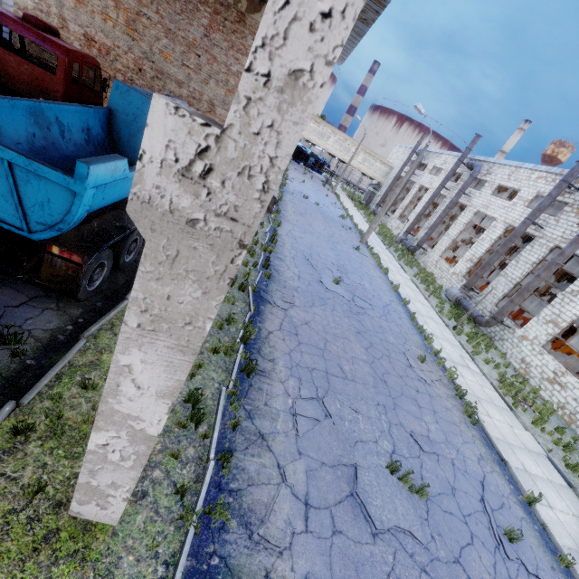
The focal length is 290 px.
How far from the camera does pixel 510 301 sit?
18.3 m

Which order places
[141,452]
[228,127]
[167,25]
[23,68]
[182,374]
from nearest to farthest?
[228,127] < [182,374] < [141,452] < [23,68] < [167,25]

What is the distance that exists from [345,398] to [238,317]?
148 inches

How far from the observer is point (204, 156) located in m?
1.61

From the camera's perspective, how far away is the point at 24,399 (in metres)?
4.28

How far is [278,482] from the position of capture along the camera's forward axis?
521 cm

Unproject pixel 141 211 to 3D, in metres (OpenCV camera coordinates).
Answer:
(-0.90, -0.48, 1.76)

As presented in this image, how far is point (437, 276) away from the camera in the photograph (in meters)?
27.5

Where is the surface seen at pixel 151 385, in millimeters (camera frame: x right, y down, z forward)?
(-1191, 832, 2500)

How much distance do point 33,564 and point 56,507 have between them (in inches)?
21.6

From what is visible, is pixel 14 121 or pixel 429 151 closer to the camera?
pixel 14 121

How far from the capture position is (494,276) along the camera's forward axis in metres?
38.4

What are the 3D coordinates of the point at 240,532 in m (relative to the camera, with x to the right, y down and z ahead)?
(-0.74, 3.65, 4.35)

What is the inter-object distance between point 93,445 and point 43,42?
1265 centimetres

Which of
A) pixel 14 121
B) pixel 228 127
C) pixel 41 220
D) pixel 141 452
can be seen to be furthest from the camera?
pixel 14 121

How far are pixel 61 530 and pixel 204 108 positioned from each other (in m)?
14.9

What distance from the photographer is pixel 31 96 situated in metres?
9.84

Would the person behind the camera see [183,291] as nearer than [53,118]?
Yes

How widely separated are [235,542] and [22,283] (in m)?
6.33

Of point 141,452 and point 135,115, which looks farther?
point 135,115

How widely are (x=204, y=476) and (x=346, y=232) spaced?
2312 centimetres

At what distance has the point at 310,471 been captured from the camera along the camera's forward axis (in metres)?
5.68

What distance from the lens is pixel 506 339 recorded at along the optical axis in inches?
741
